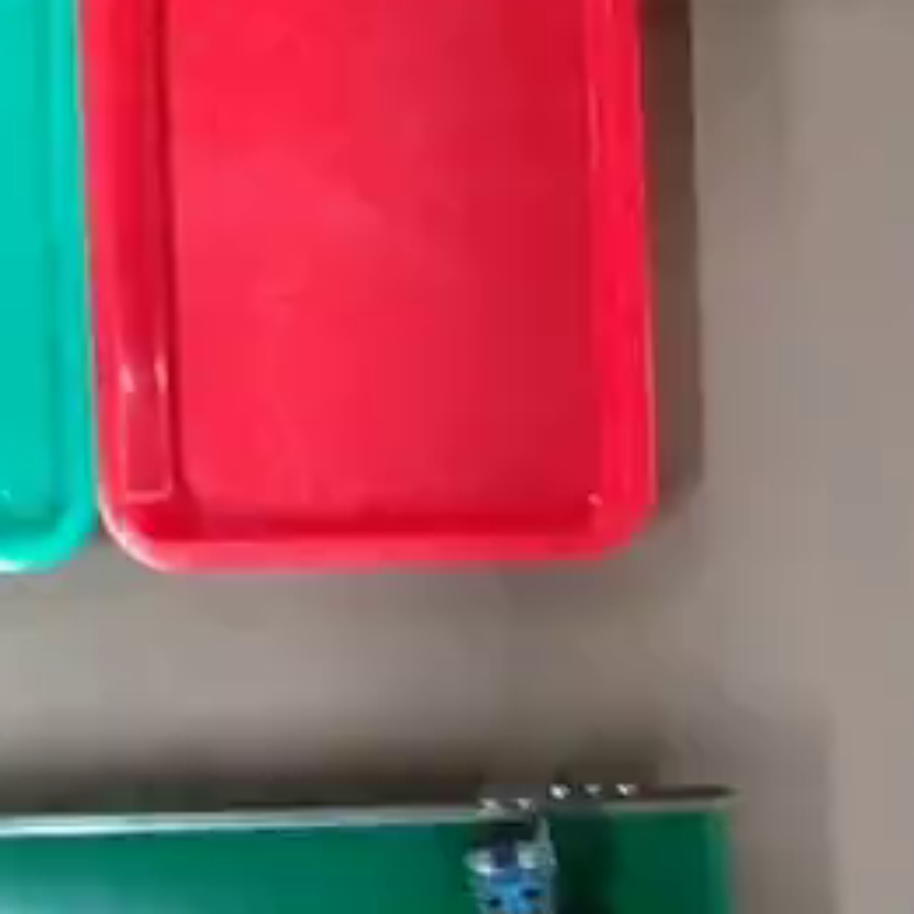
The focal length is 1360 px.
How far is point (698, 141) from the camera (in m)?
0.647
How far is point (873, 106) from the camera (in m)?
0.641
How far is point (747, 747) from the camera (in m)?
0.651
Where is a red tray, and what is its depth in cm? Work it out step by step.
Position in the image: (365, 61)
Opposite edges: (93, 217), (642, 195)
Size in the image = sqrt((642 - 93)^2 + (217 - 195)^2) = 549 px
Real size ≈ 26.0 cm
Depth = focal length * real size / size in the image = 1360 * 26.0 / 549 = 64.4 cm
